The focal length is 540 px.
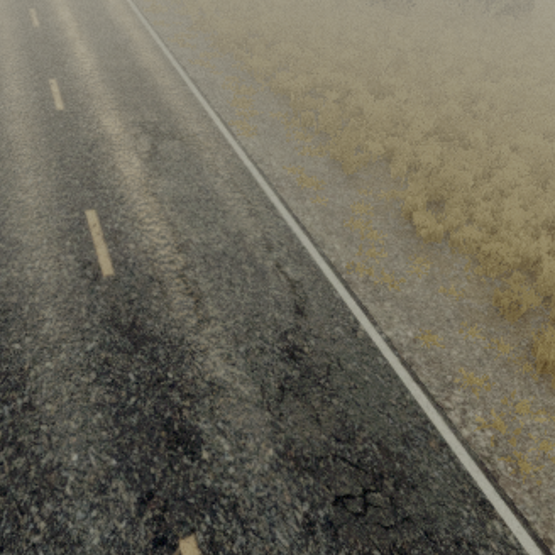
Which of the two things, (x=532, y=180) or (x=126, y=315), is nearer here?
(x=126, y=315)

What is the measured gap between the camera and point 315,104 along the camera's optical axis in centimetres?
1636

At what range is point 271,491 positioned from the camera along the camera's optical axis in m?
6.10

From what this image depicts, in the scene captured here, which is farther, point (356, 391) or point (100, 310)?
point (100, 310)

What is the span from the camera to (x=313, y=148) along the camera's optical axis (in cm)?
1447

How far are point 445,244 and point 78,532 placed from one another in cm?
844

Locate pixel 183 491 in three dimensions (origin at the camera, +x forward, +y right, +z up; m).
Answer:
(6.10, -1.11, -2.53)

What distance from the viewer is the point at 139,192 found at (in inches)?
468

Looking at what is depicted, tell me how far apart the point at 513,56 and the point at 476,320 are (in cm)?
1516

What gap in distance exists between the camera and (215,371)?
7.72 m

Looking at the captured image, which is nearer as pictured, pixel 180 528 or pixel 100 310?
pixel 180 528

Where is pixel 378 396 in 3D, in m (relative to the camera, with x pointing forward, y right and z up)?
(7.43, 1.44, -1.71)

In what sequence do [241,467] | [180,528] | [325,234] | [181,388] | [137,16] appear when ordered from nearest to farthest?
1. [180,528]
2. [241,467]
3. [181,388]
4. [325,234]
5. [137,16]

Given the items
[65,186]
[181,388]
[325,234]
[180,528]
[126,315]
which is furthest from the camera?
[65,186]

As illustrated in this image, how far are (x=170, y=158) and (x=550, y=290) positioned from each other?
8645 mm

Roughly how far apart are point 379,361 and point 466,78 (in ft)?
44.5

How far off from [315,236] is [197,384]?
4.66 metres

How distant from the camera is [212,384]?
24.6ft

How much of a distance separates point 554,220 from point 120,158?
9690 millimetres

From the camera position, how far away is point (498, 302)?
938cm

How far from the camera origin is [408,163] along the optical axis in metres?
13.9

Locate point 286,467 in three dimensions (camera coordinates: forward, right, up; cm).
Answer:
(638, 11, -236)

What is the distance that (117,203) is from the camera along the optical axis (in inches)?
451
